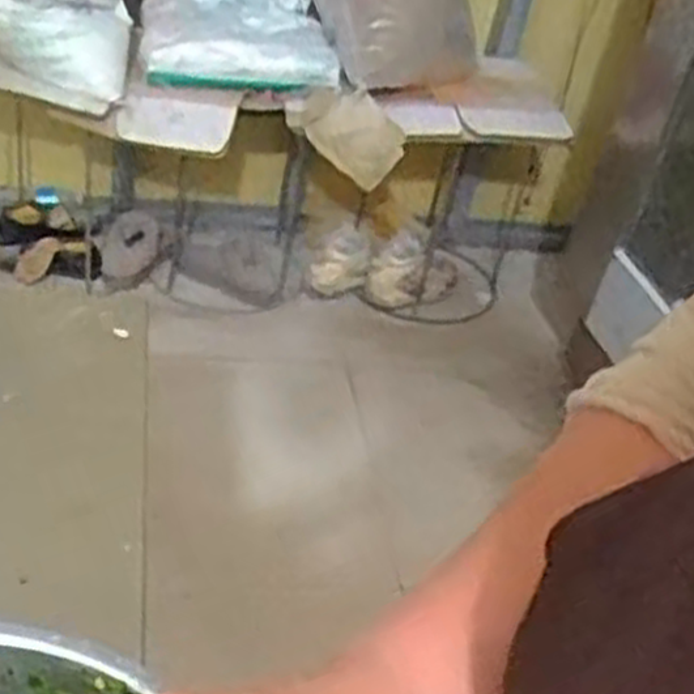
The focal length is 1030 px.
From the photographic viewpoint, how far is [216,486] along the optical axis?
1.680m

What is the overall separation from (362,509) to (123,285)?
2.335 feet

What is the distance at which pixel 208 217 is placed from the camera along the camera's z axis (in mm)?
2308

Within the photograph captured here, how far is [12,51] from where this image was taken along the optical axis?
1.695m

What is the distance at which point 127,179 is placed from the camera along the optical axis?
2282mm

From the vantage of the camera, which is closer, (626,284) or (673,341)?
(673,341)

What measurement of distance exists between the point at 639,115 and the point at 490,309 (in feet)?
2.081

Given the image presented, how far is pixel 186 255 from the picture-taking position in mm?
2198

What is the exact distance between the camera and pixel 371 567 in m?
1.598

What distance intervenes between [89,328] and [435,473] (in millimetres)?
1192

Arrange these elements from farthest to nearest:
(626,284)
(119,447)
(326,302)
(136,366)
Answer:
(326,302), (626,284), (136,366), (119,447)

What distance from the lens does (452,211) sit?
2339 mm

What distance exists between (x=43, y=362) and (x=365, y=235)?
61.05 inches

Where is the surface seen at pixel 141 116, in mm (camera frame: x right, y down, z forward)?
(-355, -389, 1815)

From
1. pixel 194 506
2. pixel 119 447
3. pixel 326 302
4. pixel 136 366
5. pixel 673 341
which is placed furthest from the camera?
pixel 326 302

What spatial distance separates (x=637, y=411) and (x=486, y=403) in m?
1.577

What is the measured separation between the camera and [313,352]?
6.735 ft

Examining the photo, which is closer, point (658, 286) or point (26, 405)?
point (26, 405)

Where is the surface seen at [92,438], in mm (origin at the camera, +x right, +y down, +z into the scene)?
(-159, 57, 632)

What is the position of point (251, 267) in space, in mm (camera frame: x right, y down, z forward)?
(-201, -161, 2177)

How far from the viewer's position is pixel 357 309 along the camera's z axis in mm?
2156

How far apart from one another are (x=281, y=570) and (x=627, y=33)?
1333 millimetres

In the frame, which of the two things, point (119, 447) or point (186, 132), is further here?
point (186, 132)
